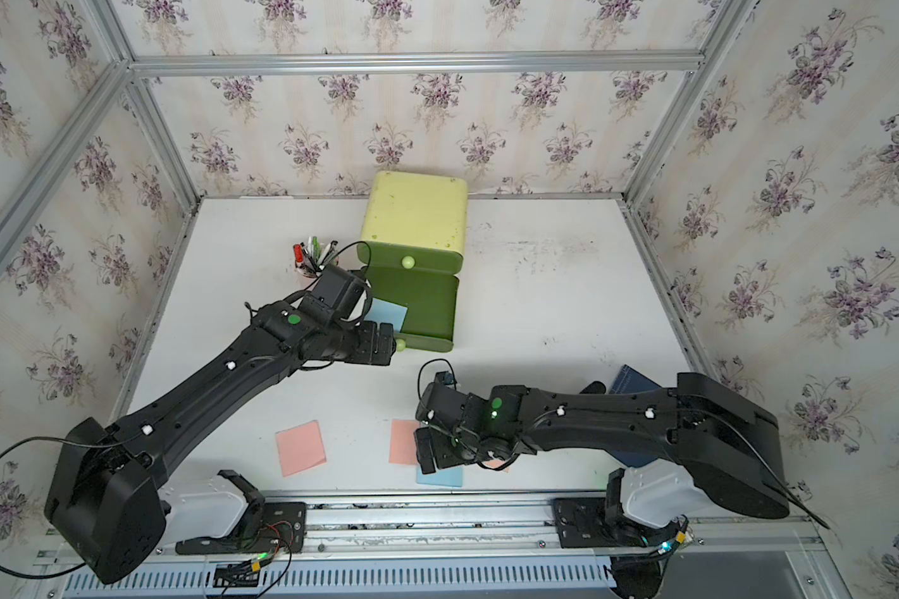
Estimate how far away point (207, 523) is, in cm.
57.3
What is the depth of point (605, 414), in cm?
50.2
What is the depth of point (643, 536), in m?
0.65
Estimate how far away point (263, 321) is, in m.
0.56
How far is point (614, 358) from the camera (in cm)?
94.2
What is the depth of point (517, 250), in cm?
112.6
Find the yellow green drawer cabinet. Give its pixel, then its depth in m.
(413, 223), 0.890 m
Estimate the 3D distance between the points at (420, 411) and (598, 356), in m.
0.48
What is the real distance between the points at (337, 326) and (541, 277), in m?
0.59
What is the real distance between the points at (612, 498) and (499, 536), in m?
0.20
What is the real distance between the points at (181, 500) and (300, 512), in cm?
30.1
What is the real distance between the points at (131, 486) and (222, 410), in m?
0.18
